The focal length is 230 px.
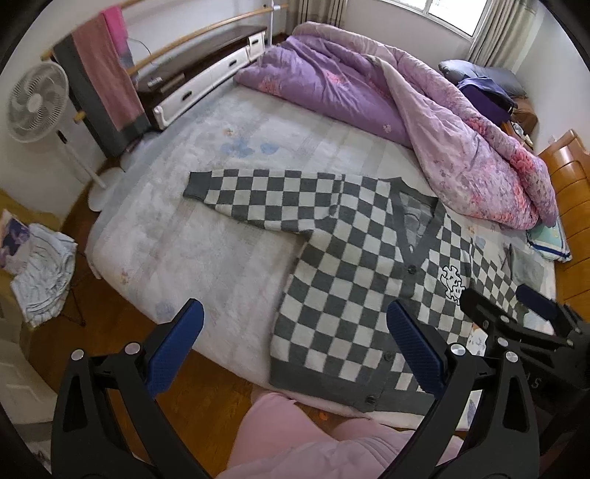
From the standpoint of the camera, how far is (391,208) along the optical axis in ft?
2.057

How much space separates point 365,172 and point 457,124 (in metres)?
0.503

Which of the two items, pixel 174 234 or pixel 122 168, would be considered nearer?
pixel 174 234

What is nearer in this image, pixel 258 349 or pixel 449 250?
pixel 258 349

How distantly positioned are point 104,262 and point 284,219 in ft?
1.849

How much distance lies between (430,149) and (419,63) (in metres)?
0.690

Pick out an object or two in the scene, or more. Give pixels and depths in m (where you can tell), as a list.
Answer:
- bed (207,236): 0.561 m
- grey-and-white checked cardigan (354,273): 0.541 m
- crumpled purple quilt (406,111): 0.682 m
- fan (33,103)
- wooden headboard (568,192)

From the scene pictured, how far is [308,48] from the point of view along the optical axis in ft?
2.785

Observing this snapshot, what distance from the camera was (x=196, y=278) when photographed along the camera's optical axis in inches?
20.37

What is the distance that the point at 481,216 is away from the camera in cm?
64.4

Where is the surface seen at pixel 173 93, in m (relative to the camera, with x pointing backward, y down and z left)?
(-1.156, -0.998, 0.853)

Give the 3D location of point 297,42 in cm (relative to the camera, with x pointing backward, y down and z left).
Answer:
(-85.7, -102.1, 0.0)

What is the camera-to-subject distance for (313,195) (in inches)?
24.64

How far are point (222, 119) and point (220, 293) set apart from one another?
0.615m

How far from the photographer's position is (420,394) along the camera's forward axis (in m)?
0.426

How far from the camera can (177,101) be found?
4.015 feet

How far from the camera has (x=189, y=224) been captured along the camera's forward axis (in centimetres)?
56.9

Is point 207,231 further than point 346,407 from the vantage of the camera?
Yes
